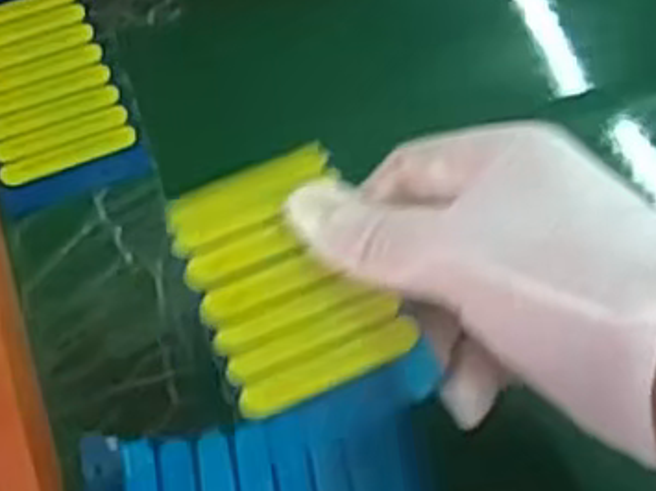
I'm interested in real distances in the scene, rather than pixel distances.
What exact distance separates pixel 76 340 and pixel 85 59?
132 mm

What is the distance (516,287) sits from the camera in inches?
11.84

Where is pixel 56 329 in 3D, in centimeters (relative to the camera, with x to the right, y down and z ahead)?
(-9.2, 2.8, 42.0)

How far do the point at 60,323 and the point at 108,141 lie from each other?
0.082m

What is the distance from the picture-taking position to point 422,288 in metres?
0.321

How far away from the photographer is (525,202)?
0.319 m

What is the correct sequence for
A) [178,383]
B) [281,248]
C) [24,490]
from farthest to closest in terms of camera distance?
[178,383]
[281,248]
[24,490]

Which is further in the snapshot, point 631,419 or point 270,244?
point 270,244

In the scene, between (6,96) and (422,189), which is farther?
(6,96)

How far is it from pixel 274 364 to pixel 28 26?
233 millimetres

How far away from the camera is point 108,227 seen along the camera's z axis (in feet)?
1.454

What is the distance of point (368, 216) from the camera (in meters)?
0.349

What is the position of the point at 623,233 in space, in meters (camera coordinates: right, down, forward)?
(0.075, -0.003, 0.301)

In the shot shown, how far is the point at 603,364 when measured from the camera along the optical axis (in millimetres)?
295

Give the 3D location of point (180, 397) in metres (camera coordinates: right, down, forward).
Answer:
(-0.049, 0.050, 0.405)

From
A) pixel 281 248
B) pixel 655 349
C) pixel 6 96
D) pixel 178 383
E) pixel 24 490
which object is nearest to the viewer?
pixel 655 349

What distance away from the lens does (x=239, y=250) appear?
359 millimetres

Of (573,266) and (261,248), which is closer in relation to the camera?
(573,266)

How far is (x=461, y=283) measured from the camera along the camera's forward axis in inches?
12.27

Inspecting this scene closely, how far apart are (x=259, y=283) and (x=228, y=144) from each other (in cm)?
13.7

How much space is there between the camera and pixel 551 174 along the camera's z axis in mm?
326

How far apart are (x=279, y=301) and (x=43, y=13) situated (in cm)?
21.9

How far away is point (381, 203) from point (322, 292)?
1.24 inches
